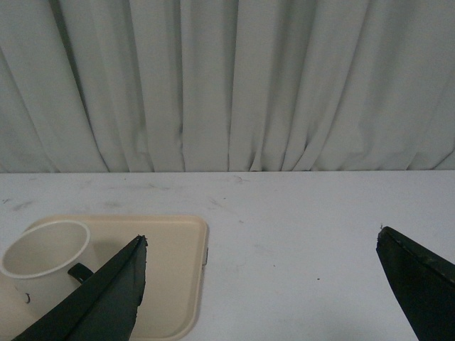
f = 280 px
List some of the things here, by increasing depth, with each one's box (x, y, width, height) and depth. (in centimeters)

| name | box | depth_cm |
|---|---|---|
| white mug | [0, 220, 97, 98] | 29.6 |
| beige plastic tray | [0, 215, 208, 126] | 44.5 |
| gray curtain | [0, 0, 455, 172] | 50.8 |

